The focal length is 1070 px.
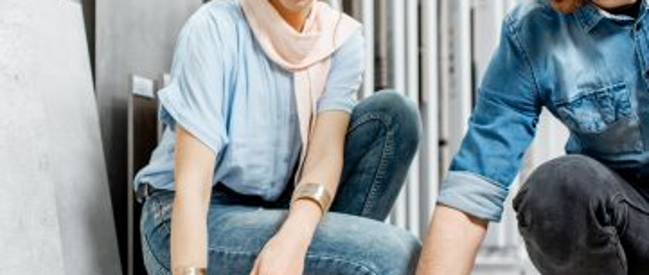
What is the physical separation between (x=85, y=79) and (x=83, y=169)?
6.4 inches

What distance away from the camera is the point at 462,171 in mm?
1587

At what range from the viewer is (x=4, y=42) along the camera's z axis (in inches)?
63.5

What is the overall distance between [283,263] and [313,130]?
0.33m

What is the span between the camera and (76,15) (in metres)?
1.89

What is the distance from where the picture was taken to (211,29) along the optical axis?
5.72 feet

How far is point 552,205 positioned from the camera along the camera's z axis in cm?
160

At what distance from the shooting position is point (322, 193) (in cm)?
164

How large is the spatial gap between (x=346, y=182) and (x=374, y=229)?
16 centimetres

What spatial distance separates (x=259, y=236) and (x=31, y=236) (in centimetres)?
35

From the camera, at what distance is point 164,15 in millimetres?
2180

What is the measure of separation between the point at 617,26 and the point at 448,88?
2.90 metres

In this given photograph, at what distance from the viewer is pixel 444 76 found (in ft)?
14.2

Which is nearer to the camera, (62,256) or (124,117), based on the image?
(62,256)

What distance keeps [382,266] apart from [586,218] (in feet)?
1.05

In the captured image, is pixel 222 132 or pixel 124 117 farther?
pixel 124 117

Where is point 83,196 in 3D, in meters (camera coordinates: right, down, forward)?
(-0.42, 0.10, 1.85)

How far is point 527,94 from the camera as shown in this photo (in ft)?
5.46

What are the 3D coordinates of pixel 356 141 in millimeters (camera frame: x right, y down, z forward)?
(56, 6, 1858)

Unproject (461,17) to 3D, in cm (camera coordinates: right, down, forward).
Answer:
(56, -49, 441)
